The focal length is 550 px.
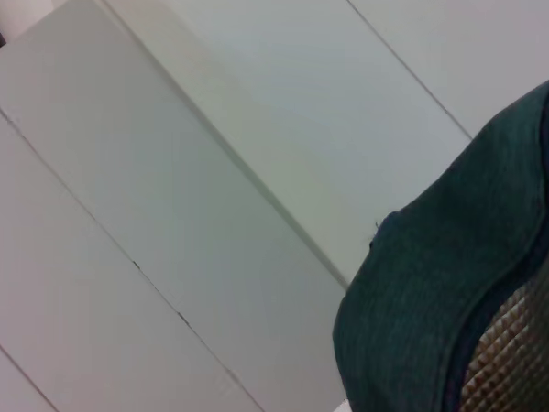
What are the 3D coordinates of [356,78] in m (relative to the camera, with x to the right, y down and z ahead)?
(0.102, -0.161, 0.700)

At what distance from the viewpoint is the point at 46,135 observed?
1.395 metres

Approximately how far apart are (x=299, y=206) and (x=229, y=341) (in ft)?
1.295

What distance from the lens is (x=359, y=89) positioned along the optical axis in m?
0.710

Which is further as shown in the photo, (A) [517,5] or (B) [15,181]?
(B) [15,181]

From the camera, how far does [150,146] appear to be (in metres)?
1.394

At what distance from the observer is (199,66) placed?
3.778ft

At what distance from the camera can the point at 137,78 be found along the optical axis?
1.410 m

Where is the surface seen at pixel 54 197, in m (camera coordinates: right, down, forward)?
(-0.542, -0.021, 1.380)

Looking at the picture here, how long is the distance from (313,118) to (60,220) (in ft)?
2.627

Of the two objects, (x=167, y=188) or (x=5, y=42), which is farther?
(x=5, y=42)

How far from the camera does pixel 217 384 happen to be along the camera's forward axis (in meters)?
1.337

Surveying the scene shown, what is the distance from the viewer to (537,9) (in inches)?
17.55

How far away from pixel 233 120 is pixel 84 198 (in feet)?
1.555

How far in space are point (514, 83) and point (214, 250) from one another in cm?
95.5

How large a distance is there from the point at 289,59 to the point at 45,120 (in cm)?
84.8

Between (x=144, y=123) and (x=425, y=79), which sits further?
(x=144, y=123)

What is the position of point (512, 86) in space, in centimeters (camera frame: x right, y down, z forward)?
(22.1, -11.1, 51.8)

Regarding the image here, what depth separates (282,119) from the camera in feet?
3.100

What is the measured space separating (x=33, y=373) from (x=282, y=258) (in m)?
0.655

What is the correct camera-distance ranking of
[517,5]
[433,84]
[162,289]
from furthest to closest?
[162,289]
[433,84]
[517,5]

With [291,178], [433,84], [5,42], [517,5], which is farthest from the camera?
[5,42]

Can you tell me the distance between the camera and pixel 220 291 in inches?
53.41
